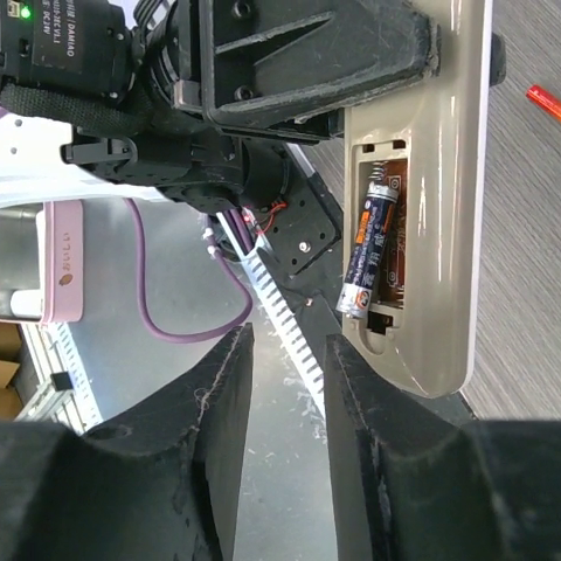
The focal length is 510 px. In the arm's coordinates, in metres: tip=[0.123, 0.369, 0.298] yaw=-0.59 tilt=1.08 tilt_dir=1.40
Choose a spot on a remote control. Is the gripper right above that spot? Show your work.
Remote control: pixel (440, 199)
Spot straight below the gripper: (524, 323)
Error right in the image ≈ 0.041 m, after correcting for the viewing angle (in raw pixels, the point is left of the landing spot)
Error up in the image ≈ 0.039 m
Image right, in the arm's axes = (cos(yaw), sin(yaw)) = (cos(-0.59), sin(-0.59)) = (0.831, -0.556)
Image up, in the arm's axes = (-sin(yaw), cos(yaw)) = (0.556, 0.831)
Move = error right · image right + error up · image up = 0.041 · (0.831, -0.556) + 0.039 · (0.556, 0.831) = (0.056, 0.010) m
New position = tip + move = (0.123, 0.369) + (0.056, 0.010) = (0.179, 0.379) m
Length of the move = √(0.056² + 0.010²) = 0.057 m
Lined up (within 0.02 m)? 0.057 ≥ 0.02, so no
